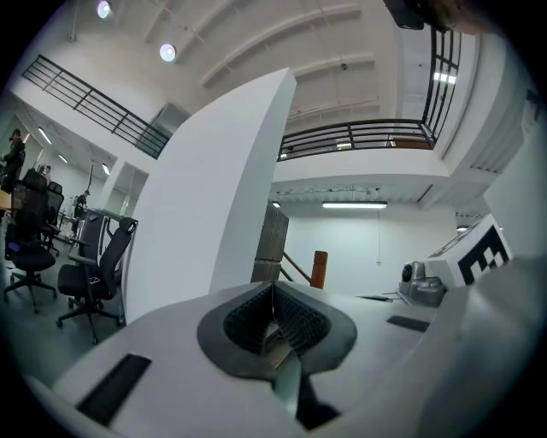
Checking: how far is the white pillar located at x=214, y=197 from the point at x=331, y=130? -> Straight line: 9.9 ft.
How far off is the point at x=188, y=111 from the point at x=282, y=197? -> About 15.3 ft apart.
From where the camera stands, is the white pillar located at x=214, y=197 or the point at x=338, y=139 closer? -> Closer: the white pillar located at x=214, y=197
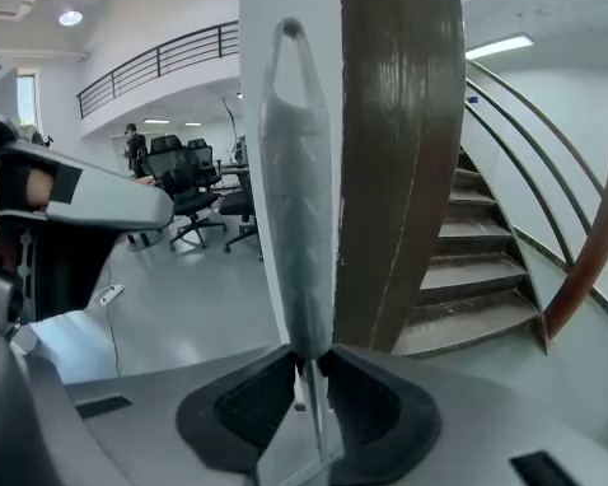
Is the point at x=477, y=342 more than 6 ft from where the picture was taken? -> No
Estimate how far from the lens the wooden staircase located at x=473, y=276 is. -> 2.9 ft, roughly.
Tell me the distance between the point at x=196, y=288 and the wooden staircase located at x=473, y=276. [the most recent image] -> That's roughly 6.2 ft.
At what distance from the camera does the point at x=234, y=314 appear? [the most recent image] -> Maybe 3.9 ft.
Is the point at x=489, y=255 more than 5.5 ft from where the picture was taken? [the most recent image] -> No
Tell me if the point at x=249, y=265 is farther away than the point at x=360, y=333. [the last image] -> Yes
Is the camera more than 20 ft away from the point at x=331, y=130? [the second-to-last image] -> No
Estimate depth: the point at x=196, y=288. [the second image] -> It's roughly 4.5 ft from the lens.
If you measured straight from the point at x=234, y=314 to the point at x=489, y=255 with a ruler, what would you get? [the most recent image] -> About 5.9 ft.
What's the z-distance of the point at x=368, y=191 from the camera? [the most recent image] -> Estimated at 0.7 ft.
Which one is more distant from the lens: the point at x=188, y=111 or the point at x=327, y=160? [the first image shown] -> The farther one is the point at x=188, y=111.
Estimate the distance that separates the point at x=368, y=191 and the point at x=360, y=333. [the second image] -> Approximately 0.9 ft.
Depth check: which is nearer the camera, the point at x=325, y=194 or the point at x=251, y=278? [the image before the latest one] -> That would be the point at x=251, y=278.
